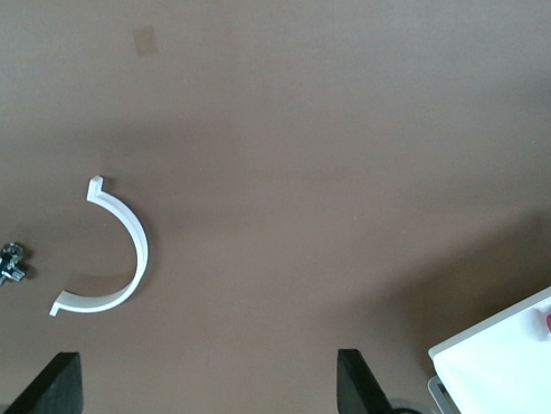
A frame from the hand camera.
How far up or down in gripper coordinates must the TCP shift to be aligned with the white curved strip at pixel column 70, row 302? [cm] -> Go 10.7 cm down.
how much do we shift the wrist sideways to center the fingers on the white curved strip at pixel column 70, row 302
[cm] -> 20.6 cm to the left, more or less.
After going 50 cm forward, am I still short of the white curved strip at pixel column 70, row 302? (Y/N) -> N
